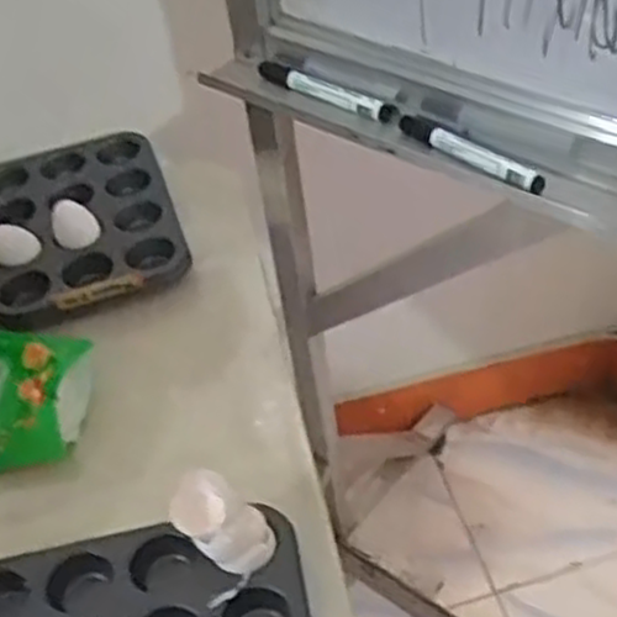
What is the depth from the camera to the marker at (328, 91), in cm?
79.6
